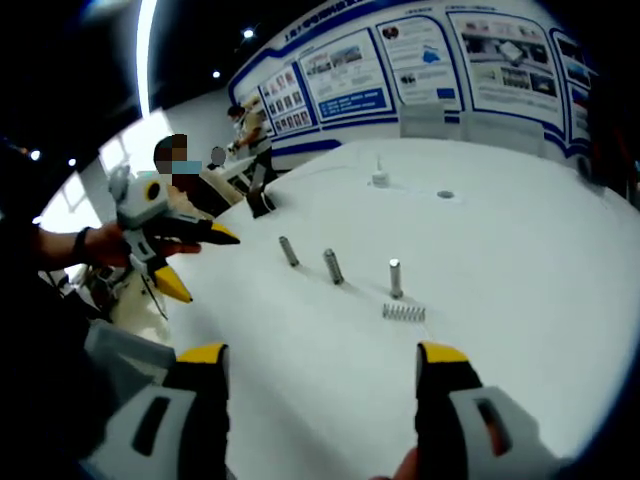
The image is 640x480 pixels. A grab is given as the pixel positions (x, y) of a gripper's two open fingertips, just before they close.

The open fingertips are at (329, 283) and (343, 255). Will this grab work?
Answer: Yes

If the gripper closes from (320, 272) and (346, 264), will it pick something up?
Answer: Yes

